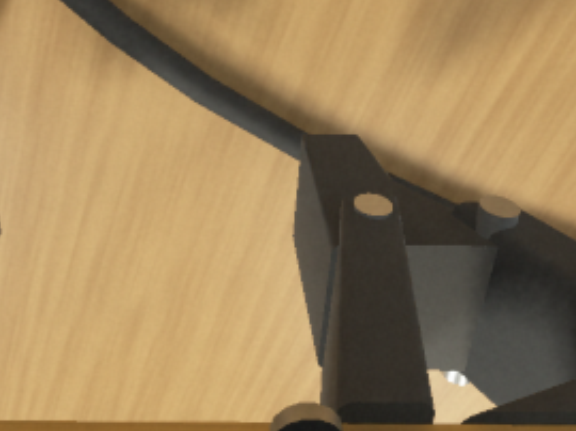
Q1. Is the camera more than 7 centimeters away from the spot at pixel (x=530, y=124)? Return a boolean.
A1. true

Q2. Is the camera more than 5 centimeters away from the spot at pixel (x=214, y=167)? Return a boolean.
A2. true

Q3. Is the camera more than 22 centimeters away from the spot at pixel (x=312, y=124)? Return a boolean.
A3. false

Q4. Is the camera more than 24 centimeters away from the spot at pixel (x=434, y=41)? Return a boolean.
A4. false

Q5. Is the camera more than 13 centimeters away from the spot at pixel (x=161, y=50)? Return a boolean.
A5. false

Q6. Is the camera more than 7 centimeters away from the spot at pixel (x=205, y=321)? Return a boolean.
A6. true

